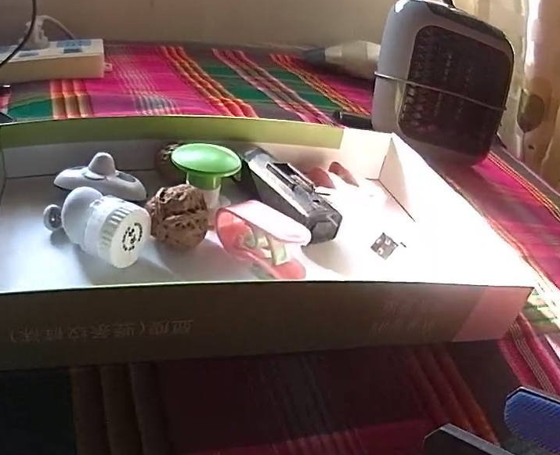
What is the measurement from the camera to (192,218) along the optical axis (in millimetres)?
204

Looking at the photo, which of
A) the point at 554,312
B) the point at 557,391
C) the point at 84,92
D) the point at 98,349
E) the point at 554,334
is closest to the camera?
the point at 98,349

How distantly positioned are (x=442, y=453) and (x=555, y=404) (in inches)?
1.90

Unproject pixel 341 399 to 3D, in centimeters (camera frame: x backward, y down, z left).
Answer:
(-16.9, 6.1, -2.4)

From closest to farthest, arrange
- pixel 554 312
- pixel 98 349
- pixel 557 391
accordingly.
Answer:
pixel 98 349 < pixel 557 391 < pixel 554 312

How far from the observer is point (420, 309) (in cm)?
18.5

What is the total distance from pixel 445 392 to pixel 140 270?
0.455 feet

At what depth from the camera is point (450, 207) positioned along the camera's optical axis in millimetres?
264

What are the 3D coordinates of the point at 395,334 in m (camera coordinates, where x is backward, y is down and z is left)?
(-0.190, 0.040, -0.048)

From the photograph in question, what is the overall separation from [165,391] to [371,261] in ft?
0.434

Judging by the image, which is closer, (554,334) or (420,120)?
(554,334)

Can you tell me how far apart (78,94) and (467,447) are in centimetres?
37.8

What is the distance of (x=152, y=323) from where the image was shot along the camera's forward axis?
14.7 centimetres

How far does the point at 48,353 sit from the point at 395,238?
0.647 ft

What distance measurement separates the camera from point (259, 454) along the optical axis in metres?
0.141

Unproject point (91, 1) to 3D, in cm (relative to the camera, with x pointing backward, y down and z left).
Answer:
(-52.9, -29.6, 20.7)

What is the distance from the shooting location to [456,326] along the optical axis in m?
0.202

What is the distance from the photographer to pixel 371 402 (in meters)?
0.171

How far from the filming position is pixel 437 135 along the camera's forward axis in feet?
1.277

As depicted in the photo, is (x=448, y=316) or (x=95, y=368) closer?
(x=95, y=368)

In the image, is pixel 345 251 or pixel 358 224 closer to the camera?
pixel 345 251

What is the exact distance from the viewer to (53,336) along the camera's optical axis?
5.37 inches

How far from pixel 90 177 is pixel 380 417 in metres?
0.163
